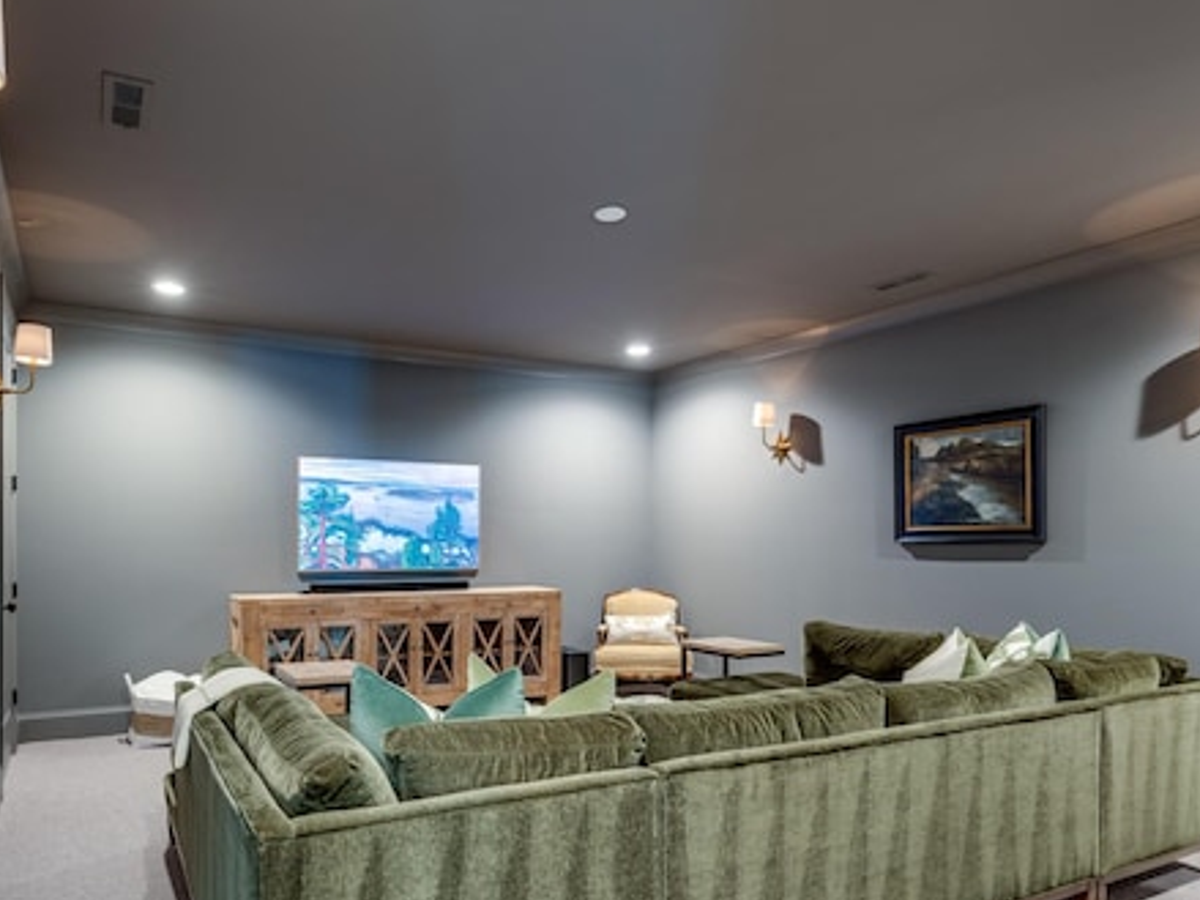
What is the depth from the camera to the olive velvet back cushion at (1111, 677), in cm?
281.2
